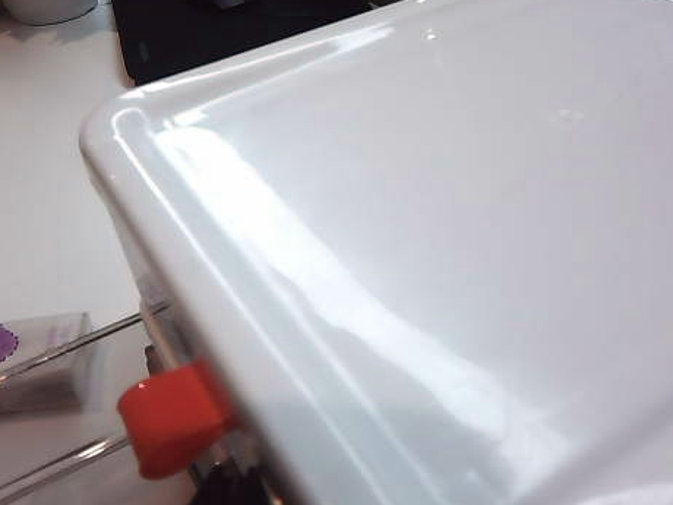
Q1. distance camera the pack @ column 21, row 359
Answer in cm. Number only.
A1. 37.4

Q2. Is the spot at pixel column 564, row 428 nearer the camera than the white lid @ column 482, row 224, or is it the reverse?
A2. spot at pixel column 564, row 428

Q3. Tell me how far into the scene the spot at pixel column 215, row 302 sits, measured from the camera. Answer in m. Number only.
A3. 0.103

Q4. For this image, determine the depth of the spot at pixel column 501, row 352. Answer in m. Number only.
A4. 0.110

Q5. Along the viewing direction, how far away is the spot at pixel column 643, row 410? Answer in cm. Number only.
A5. 10.6

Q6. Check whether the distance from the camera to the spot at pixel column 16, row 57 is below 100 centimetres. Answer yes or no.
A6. yes

